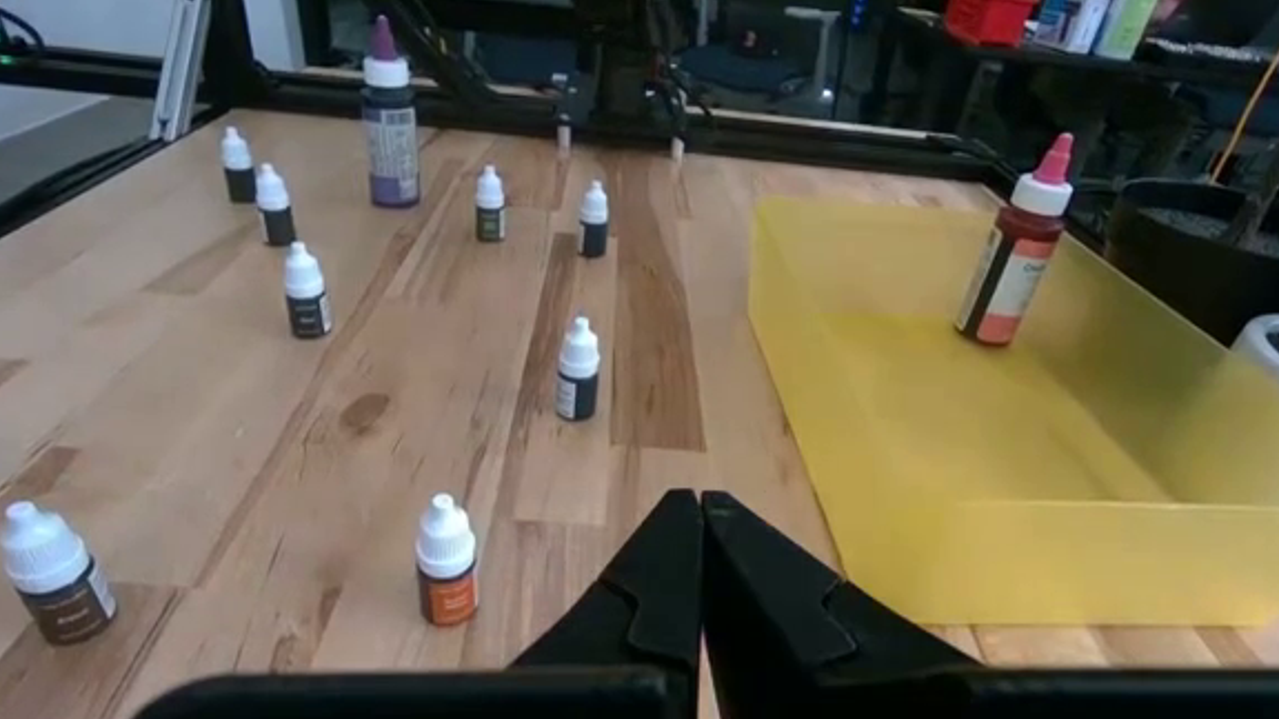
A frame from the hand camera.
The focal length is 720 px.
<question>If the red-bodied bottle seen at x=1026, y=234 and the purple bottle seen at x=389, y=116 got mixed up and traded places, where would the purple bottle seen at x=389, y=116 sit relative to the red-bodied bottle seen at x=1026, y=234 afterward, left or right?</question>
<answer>Right.</answer>
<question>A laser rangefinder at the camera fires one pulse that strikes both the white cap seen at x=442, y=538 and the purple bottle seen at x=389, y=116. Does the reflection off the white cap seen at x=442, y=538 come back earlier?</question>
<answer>Yes.</answer>
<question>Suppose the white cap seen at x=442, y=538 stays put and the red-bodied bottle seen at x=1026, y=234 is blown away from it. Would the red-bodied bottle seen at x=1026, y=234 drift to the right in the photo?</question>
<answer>Yes.</answer>
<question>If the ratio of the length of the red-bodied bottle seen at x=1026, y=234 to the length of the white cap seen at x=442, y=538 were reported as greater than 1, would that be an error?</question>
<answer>No.</answer>
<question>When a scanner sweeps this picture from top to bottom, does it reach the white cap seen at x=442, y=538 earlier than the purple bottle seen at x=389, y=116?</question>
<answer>No.</answer>
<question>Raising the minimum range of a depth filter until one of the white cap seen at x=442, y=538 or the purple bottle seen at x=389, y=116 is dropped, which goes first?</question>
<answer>The white cap.</answer>
